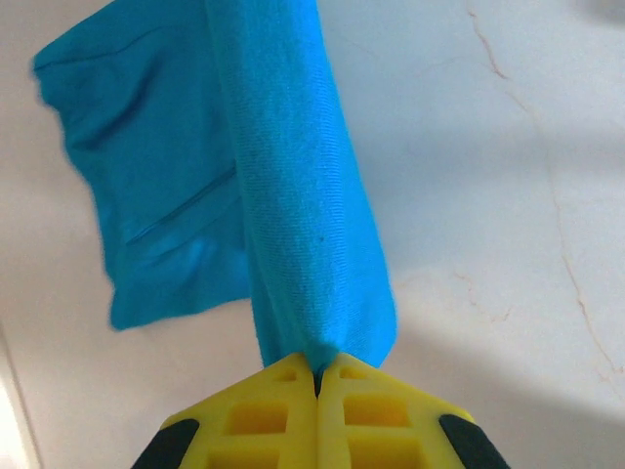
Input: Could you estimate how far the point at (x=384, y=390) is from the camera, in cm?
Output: From where the picture was taken, the point at (x=384, y=390) is about 7.3 cm away.
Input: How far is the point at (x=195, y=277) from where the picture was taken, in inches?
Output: The depth of the point at (x=195, y=277) is 12.2 in.
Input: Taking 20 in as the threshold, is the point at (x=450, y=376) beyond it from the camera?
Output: no
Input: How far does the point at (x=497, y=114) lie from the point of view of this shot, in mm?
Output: The depth of the point at (x=497, y=114) is 196 mm.
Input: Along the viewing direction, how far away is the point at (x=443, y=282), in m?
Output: The distance between the lens and the point at (x=443, y=282) is 0.223 m.
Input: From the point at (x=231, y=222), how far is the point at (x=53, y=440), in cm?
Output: The point at (x=231, y=222) and the point at (x=53, y=440) are 44.6 cm apart.
